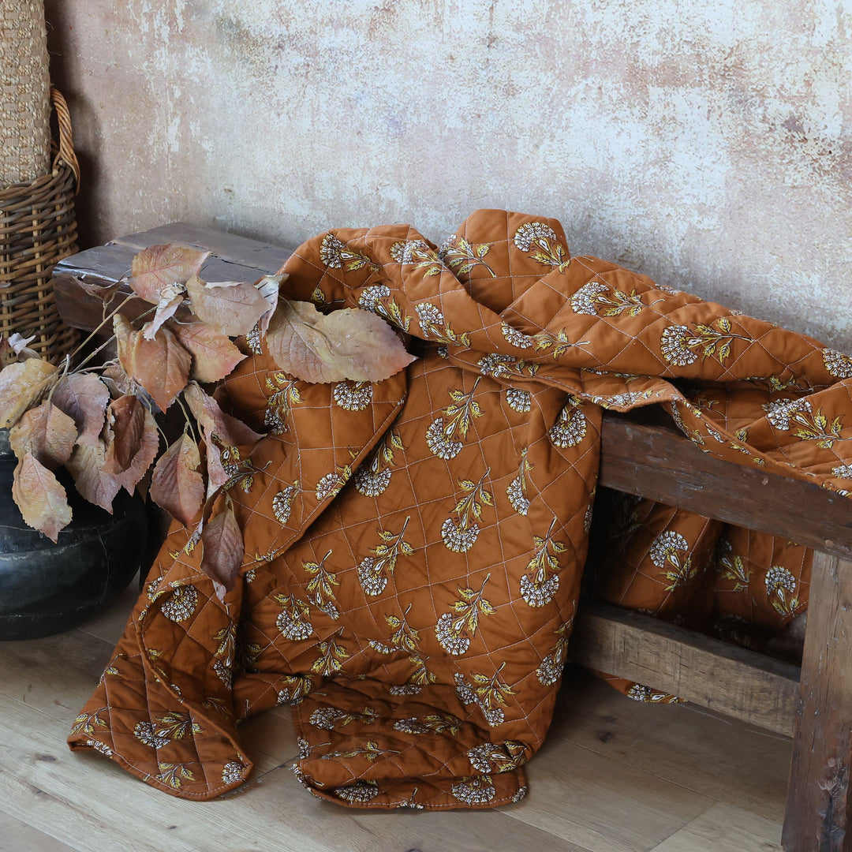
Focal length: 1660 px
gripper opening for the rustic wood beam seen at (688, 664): 0.09m
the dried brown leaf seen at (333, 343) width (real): 0.10m
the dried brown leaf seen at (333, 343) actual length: 0.21m
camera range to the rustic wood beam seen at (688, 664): 2.35m
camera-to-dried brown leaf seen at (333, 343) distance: 2.29m
